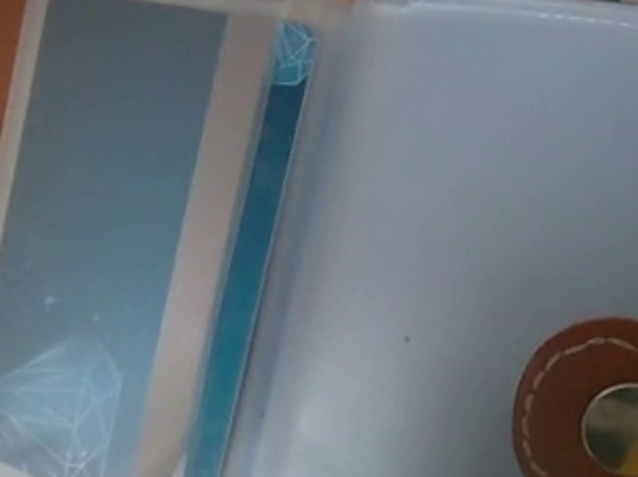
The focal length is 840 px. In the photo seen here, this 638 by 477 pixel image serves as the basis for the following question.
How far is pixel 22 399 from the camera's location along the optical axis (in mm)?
149

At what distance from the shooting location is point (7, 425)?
0.493 feet

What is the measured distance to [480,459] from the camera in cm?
10.4

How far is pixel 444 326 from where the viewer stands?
109mm

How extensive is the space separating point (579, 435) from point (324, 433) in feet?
0.13

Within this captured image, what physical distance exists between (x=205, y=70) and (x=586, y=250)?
6.6 centimetres

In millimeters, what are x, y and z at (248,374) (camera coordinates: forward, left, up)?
(128, 11, -21)

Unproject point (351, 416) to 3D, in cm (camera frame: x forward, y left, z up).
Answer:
(11.5, -0.5, -2.5)

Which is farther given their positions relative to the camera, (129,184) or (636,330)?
(129,184)

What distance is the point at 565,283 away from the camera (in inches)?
4.01

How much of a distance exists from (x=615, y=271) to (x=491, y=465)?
0.094 ft

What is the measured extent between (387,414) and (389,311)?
14 mm

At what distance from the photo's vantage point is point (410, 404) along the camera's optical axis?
0.361ft

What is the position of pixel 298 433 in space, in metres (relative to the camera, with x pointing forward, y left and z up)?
(0.120, 0.003, -0.029)

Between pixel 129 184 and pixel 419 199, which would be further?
pixel 129 184

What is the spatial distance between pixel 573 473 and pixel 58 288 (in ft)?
0.31

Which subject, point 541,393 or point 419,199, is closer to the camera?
point 541,393

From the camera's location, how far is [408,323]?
0.367 ft

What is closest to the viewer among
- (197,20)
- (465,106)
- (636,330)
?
(636,330)

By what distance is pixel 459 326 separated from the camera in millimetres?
108

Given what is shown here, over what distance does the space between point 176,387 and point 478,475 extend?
0.05m

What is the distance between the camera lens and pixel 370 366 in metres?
0.11

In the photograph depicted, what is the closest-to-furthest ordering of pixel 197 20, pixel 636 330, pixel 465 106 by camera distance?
pixel 636 330 < pixel 465 106 < pixel 197 20
